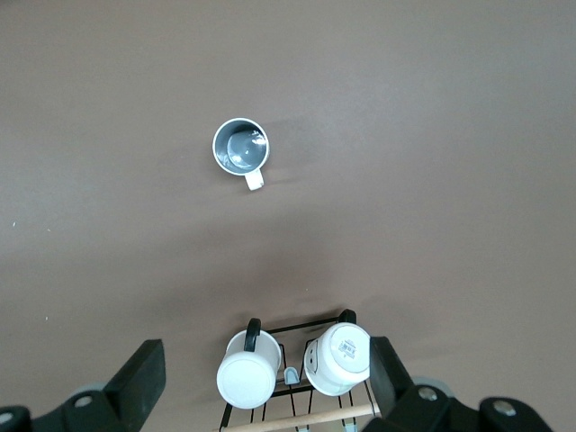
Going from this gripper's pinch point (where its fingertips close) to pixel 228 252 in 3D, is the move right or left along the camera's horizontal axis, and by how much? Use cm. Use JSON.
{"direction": "left", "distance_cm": 10.2}

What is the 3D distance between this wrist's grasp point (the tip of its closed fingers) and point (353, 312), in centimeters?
44.8

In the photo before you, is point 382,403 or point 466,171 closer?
point 382,403

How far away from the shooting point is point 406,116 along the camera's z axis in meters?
0.590

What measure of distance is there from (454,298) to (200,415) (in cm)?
54.1

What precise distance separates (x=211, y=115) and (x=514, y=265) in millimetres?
600

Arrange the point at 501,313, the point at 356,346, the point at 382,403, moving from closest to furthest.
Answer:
the point at 382,403, the point at 356,346, the point at 501,313

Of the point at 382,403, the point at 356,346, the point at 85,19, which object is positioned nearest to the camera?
the point at 382,403

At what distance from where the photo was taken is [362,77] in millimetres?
582

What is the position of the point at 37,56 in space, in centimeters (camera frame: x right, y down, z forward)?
(-42.9, -27.4, 58.6)

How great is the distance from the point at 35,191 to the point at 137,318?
0.293 meters

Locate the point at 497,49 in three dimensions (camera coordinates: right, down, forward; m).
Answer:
(0.342, -0.277, 0.570)

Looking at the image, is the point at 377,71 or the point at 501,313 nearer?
the point at 377,71

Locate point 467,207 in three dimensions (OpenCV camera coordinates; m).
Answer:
(0.312, -0.018, 0.611)

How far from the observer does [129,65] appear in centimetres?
58.6

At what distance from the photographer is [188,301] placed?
64.8 centimetres

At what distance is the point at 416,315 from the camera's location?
64.3cm

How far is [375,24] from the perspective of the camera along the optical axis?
56.9 cm

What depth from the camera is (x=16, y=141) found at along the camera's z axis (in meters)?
0.608

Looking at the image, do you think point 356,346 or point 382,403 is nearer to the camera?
point 382,403

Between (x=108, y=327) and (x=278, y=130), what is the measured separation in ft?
1.602

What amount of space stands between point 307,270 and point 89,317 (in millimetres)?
423

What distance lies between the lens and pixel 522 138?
59.1cm

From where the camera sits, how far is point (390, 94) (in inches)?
23.03

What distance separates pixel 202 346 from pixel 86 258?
269 millimetres

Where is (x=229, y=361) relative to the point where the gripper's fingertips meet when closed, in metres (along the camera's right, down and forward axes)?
(-0.077, 0.149, 0.340)

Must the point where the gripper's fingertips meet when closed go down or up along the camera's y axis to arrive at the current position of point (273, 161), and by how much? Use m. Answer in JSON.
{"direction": "up", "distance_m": 0.157}
